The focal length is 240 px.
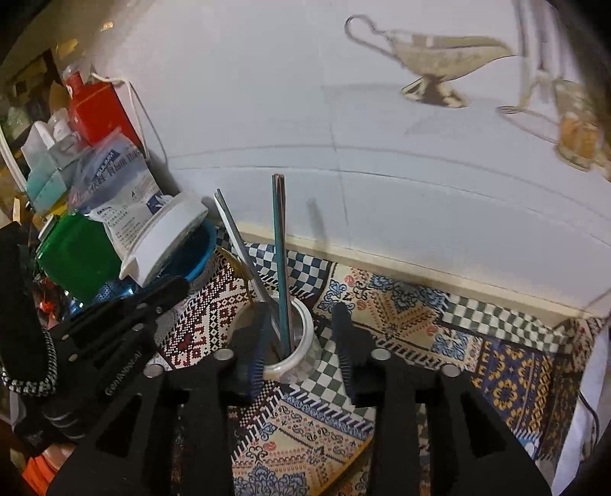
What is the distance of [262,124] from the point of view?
9.37 inches

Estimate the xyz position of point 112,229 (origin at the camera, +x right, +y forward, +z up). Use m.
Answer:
(-0.289, 0.276, 0.035)

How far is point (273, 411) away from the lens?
24.7 centimetres

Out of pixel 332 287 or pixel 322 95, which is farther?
pixel 332 287

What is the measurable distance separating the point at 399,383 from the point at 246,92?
0.907 feet

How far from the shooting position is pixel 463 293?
25.5 centimetres

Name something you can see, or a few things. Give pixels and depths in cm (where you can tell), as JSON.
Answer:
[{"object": "green container", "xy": [76, 256]}, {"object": "teal chopstick", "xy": [282, 267], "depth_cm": 23.0}, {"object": "grey chopstick", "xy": [239, 244], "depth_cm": 23.7}, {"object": "red box", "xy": [99, 111]}, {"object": "white cup", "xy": [306, 343], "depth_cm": 21.1}]

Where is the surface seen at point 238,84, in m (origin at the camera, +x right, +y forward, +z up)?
(-0.068, 0.204, 0.184)

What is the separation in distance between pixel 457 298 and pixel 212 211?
0.454 metres

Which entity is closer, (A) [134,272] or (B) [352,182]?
(B) [352,182]

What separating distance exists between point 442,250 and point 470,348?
0.463 ft

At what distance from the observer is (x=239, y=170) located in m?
0.320

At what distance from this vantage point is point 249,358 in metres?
0.080

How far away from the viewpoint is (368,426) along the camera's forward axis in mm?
210

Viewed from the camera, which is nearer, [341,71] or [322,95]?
[341,71]

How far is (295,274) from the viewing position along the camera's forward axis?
1.231 ft

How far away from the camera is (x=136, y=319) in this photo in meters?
0.121

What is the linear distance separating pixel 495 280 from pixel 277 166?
1.058ft
